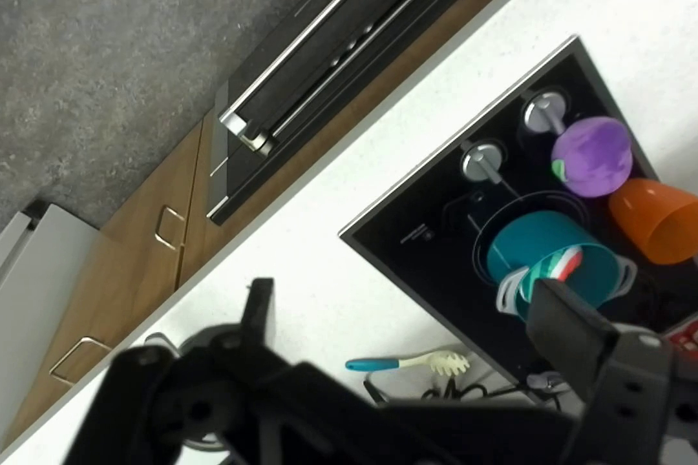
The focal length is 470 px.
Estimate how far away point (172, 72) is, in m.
1.26
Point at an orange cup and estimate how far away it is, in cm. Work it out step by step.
Location: (667, 218)
Opposite edges: (648, 258), (673, 187)
Size in pixels = √((673 - 648)² + (258 - 187)²) = 75 px
Physical size ≈ 7.5 cm
Depth = focal length × physical size / size in pixels = 470 × 7.5 / 75 = 47.0 cm
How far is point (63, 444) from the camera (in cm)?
65.8
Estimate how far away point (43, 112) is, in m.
1.29
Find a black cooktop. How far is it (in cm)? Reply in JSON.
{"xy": [412, 236], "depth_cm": 53.4}
